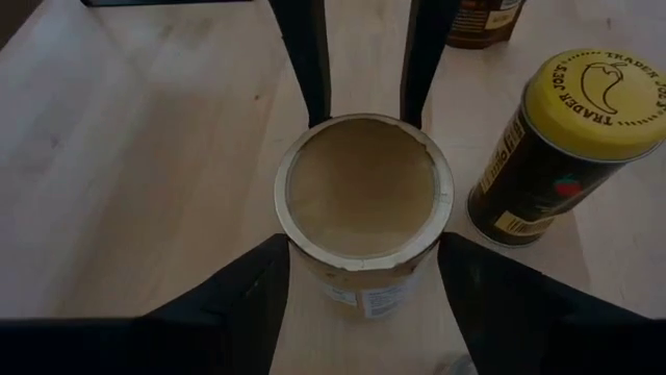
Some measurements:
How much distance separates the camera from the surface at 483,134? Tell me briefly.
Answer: Somewhere near 247 mm.
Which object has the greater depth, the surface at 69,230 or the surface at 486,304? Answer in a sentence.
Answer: The surface at 69,230, it's more distant.
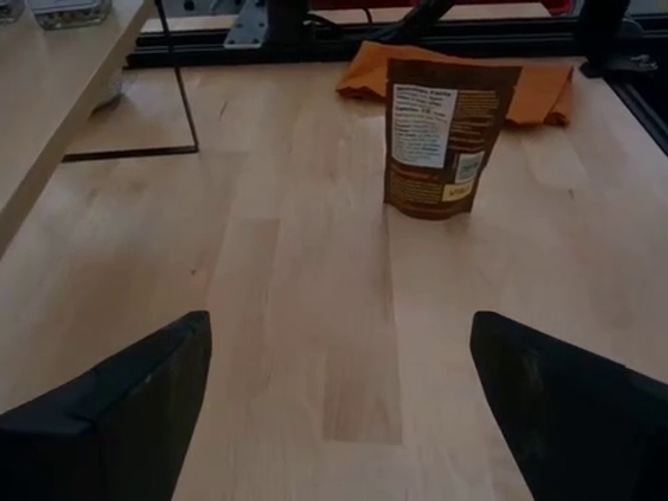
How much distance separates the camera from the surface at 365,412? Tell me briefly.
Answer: Somewhere near 255 mm.
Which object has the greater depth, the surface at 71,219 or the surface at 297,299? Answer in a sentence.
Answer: The surface at 71,219, it's more distant.
